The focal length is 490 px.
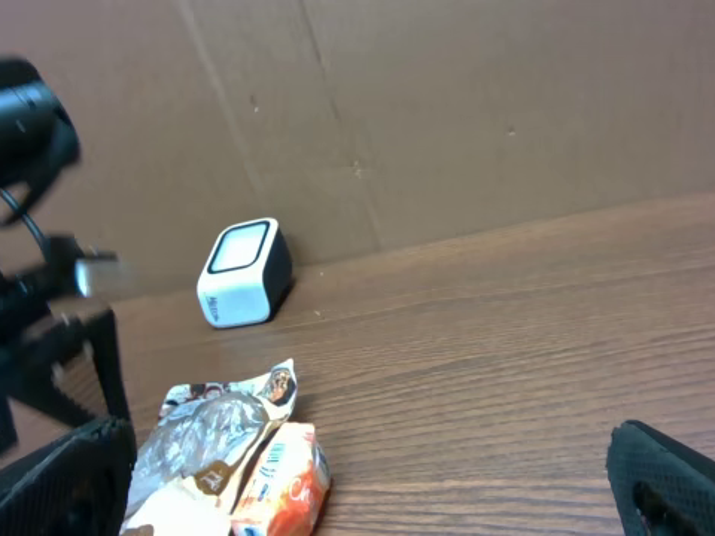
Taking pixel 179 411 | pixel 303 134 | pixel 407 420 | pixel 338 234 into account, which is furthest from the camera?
pixel 338 234

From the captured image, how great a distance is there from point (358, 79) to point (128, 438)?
0.538 meters

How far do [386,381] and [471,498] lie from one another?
0.452ft

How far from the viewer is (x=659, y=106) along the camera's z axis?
0.508 meters

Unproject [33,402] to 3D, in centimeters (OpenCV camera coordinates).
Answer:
(-17.4, 7.2, 26.6)

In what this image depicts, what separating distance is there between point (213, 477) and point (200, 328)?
31.2 centimetres

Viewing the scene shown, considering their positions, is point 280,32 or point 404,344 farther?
point 280,32

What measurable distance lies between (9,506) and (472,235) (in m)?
0.590

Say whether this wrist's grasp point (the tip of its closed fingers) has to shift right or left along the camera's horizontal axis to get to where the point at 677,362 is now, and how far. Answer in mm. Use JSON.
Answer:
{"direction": "right", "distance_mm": 219}

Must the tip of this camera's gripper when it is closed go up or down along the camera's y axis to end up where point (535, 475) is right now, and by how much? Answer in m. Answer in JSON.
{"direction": "down", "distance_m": 0.091}

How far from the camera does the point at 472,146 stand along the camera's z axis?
0.574 meters

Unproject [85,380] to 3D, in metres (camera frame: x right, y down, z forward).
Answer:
(-0.157, 0.065, 0.286)

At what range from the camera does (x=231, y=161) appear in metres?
0.655

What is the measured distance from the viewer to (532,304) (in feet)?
1.447

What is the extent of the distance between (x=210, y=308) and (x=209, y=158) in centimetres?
21.3

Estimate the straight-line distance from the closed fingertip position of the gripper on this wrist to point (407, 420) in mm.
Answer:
280

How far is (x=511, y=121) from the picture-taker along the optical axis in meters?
0.551

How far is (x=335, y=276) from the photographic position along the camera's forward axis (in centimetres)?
63.8

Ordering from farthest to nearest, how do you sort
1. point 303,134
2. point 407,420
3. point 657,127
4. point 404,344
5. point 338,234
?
point 338,234, point 303,134, point 657,127, point 404,344, point 407,420

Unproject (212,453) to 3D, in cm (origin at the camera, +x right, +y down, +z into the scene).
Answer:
(-10.4, 13.4, 35.3)

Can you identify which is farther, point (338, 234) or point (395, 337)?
point (338, 234)

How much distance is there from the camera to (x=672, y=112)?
0.508 meters

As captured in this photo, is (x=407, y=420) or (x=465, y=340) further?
(x=465, y=340)

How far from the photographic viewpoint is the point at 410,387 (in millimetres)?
393

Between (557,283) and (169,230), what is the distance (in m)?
0.553

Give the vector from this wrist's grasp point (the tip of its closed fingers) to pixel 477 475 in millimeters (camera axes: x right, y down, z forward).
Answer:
(71, 96, 204)

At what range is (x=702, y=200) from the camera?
0.514 meters
